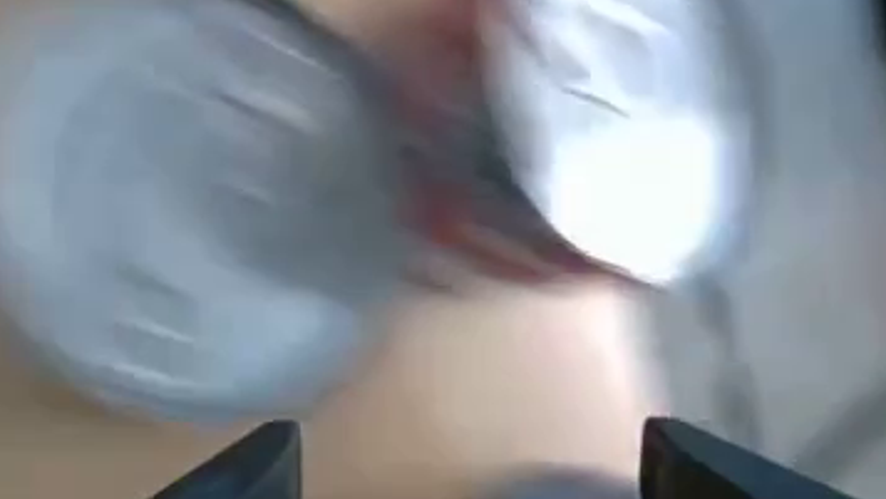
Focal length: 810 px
the lid @ (174, 189) relative to gripper	0.053 m left, then 0.026 m up, then 0.047 m forward.
